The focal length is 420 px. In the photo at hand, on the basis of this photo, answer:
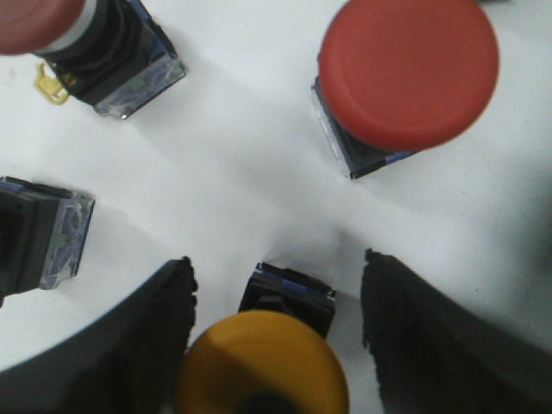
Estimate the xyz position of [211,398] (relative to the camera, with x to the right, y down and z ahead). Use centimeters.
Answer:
(-1.4, 4.4, 8.9)

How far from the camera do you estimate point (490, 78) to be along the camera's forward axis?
0.297 ft

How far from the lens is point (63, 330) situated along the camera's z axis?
6.74 inches

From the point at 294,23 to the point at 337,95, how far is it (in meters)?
0.089

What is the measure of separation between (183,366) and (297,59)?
0.396 feet

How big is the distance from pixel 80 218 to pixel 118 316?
0.091 metres

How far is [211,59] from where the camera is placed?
0.561 ft

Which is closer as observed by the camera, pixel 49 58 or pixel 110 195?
pixel 49 58

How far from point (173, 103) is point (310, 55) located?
0.058 metres

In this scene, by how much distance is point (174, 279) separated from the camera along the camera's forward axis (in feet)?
0.349

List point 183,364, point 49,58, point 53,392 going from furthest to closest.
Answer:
point 49,58, point 183,364, point 53,392

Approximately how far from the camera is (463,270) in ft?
0.526

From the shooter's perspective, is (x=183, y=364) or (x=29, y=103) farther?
(x=29, y=103)

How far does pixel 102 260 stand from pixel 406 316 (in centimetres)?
12.6

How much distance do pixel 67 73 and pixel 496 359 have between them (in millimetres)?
138

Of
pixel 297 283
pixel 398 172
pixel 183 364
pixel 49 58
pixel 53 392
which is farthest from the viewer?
pixel 398 172

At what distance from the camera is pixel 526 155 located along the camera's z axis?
0.527ft

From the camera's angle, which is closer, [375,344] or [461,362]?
[461,362]

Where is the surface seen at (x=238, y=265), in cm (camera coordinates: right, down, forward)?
(-1.5, 3.1, 16.7)

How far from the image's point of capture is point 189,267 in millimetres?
118

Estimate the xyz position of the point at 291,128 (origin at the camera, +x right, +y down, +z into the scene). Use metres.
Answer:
(0.006, -0.024, 0.167)

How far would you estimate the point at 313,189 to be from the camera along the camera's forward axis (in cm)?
16.6

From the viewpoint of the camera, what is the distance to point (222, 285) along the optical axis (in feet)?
0.548
